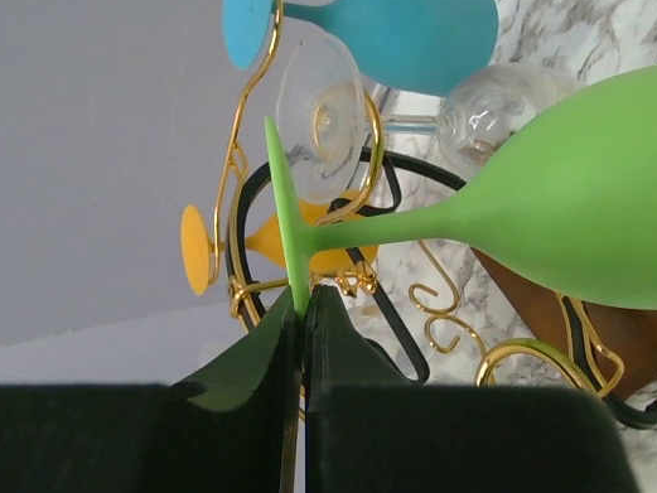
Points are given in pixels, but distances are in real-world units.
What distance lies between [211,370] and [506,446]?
6.3 cm

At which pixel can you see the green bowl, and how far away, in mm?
(632,194), 129 mm

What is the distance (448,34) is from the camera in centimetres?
31.8

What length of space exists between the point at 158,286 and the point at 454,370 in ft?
1.340

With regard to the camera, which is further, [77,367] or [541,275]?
[77,367]

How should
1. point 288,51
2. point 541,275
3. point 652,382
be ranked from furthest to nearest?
point 288,51, point 652,382, point 541,275

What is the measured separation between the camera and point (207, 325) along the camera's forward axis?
730 millimetres

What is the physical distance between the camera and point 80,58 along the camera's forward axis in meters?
0.433

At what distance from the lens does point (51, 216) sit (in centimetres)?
53.3

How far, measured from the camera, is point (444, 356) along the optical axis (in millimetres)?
550

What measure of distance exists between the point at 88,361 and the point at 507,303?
20.27 inches

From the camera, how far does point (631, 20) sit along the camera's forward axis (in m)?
0.346

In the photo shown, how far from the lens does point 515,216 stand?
14.4cm

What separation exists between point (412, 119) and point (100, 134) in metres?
0.383

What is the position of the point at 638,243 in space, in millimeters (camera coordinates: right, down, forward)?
(84, -1, 132)

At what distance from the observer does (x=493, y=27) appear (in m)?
0.329

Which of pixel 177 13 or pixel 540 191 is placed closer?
pixel 540 191

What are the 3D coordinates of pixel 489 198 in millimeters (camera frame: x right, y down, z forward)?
(49, -14, 148)
